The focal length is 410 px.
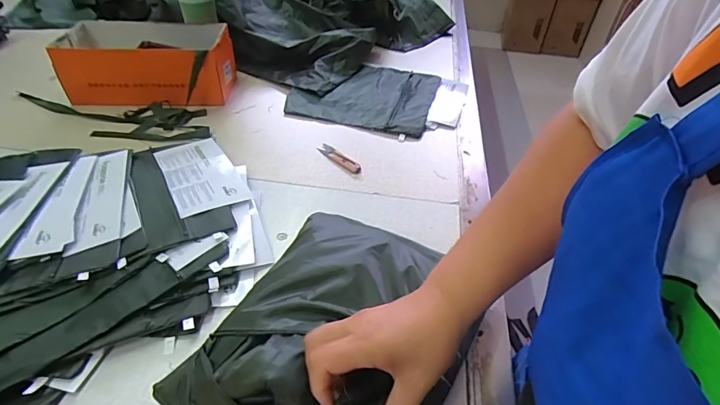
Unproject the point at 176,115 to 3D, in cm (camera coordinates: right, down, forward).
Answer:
(-34.4, -16.4, 77.2)

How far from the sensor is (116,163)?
2.078ft

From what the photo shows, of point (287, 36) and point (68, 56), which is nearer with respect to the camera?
point (68, 56)

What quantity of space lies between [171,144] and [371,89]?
447 millimetres

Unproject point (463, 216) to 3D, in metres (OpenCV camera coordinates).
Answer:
(0.157, 0.021, 0.624)

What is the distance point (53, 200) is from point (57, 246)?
0.09 meters

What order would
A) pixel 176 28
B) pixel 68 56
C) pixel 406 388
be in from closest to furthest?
1. pixel 406 388
2. pixel 68 56
3. pixel 176 28

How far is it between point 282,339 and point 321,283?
0.08 metres

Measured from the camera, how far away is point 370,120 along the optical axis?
82.3 centimetres

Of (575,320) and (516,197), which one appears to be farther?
(516,197)

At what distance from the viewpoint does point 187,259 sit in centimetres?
49.9

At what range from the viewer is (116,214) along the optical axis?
1.782ft

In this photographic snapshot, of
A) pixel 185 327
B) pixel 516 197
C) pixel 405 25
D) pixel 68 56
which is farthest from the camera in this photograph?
pixel 405 25

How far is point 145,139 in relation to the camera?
2.372 ft

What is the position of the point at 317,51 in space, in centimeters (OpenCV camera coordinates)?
(-10.3, -36.4, 99.2)

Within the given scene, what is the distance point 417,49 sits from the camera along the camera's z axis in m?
1.22

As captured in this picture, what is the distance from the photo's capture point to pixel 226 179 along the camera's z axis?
0.61m

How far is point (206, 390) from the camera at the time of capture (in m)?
0.34

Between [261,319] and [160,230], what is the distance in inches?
8.93

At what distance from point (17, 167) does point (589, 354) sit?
757 mm

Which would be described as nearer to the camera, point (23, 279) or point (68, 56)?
point (23, 279)

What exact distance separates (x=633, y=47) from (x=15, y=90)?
1.02 metres

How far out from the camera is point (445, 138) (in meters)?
0.81
